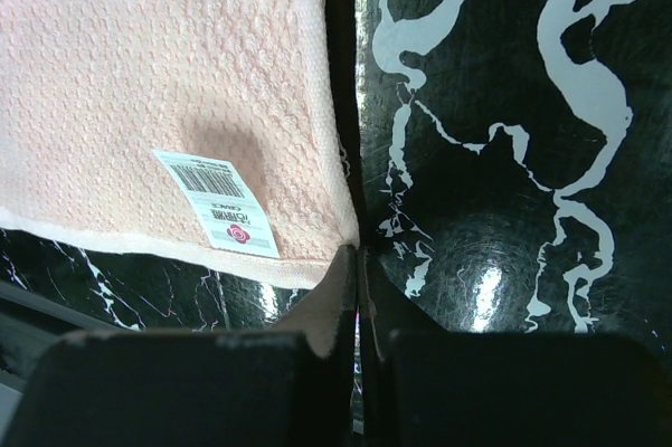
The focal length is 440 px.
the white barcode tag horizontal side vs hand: Left
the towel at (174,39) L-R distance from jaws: 5 centimeters left
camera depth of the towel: 13 centimeters
